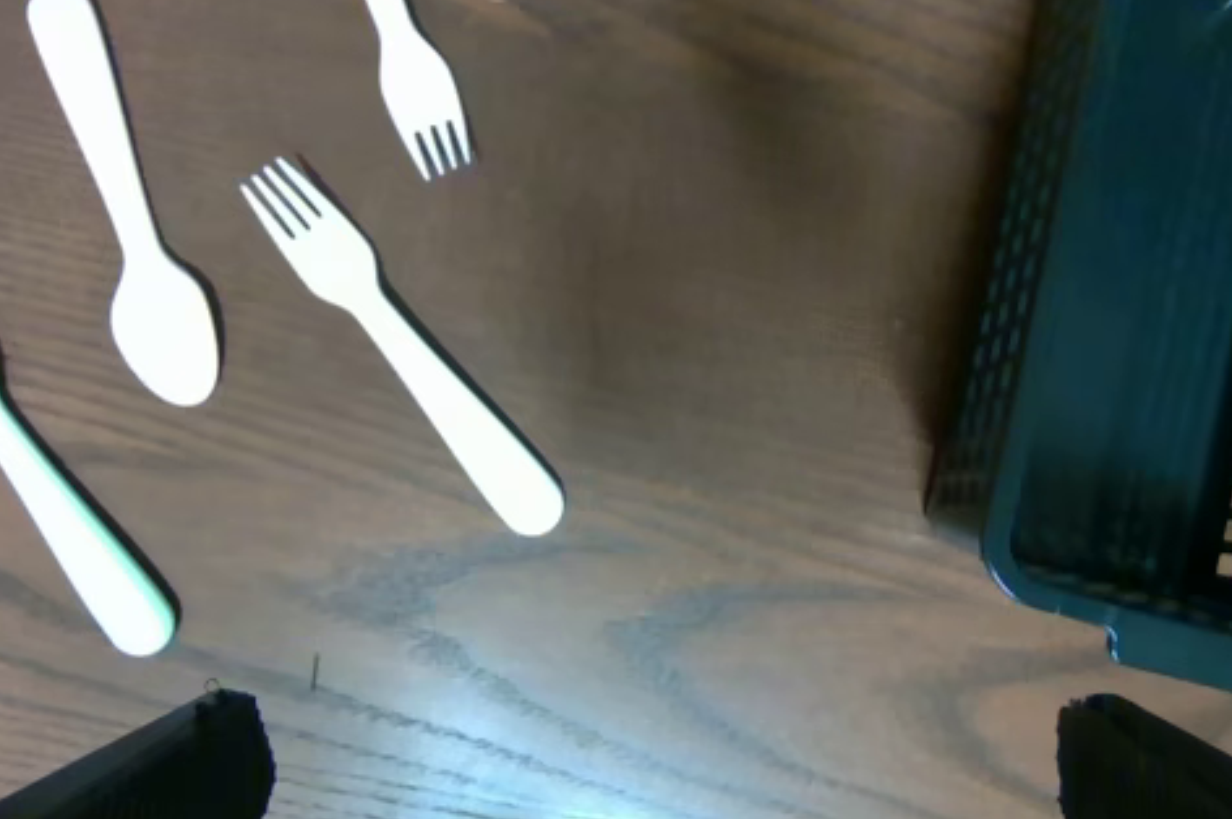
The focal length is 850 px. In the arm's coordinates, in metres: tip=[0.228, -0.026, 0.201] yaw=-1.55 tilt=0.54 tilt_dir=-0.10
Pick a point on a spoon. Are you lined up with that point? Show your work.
Spoon: at (160, 306)
Where the gripper would land: (603, 581)
Offset right in the picture ~ -0.159 m
Offset up in the picture ~ 0.095 m
Picture right, in the arm's axes = (cos(yaw), sin(yaw)) = (cos(-1.55), sin(-1.55)) = (0.021, -1.000)
Picture up, in the arm's axes = (-sin(yaw), cos(yaw)) = (1.000, 0.021)
Move = offset right * picture right + offset up * picture up = -0.159 * (0.021, -1.000) + 0.095 * (1.000, 0.021) = (0.092, 0.161) m
New position = tip + move = (0.228, -0.026) + (0.092, 0.161) = (0.320, 0.135) m
Distance to move = sqrt(0.092**2 + 0.161**2) = 0.185 m
Lined up (within 0.02 m)? 0.185 >= 0.02, so no
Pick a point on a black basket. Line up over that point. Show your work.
Black basket: at (1199, 460)
Where the gripper would land: (603, 581)
Offset right in the picture ~ 0.222 m
Offset up in the picture ~ 0.046 m
Picture right, in the arm's axes = (cos(yaw), sin(yaw)) = (cos(-1.55), sin(-1.55)) = (0.021, -1.000)
Picture up, in the arm's axes = (-sin(yaw), cos(yaw)) = (1.000, 0.021)
Move = offset right * picture right + offset up * picture up = 0.222 * (0.021, -1.000) + 0.046 * (1.000, 0.021) = (0.051, -0.221) m
New position = tip + move = (0.228, -0.026) + (0.051, -0.221) = (0.279, -0.247) m
Distance to move = sqrt(0.051**2 + (-0.221)**2) = 0.227 m
Lined up already (within 0.02 m)? 0.227 >= 0.02, so no
